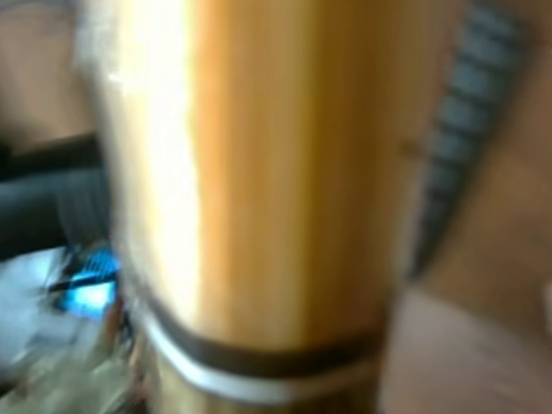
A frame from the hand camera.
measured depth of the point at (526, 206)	0.516 metres
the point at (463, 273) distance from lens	0.577 metres
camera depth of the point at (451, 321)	0.577 metres
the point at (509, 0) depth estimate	0.607 metres
